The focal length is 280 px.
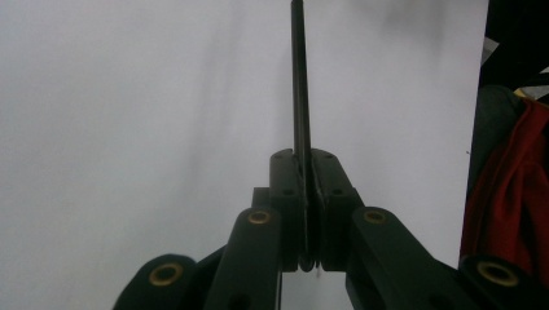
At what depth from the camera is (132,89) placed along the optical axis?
0.499ft

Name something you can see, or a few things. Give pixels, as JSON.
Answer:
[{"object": "thin black pen", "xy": [299, 97]}]

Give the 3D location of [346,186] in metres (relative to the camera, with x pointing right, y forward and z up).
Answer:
(0.021, 0.082, -0.009)

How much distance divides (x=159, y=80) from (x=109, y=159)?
2.06 inches

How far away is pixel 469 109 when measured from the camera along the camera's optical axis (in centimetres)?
20.9

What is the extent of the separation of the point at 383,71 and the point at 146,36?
0.531 feet

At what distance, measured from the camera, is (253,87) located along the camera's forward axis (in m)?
0.172

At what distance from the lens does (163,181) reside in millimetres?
136

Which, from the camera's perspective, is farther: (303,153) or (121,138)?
(121,138)

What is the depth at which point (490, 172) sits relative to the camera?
0.831 ft

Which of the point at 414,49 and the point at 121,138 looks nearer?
the point at 121,138

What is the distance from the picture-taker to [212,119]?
0.513 ft

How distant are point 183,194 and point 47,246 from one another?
0.057 m

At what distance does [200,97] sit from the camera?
0.525 feet

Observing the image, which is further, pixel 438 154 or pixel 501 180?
pixel 501 180

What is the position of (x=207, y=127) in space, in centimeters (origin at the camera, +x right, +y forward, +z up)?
(-3.6, 15.4, 1.5)

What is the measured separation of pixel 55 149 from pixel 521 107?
42.2 centimetres

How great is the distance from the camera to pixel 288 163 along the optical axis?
0.341 ft
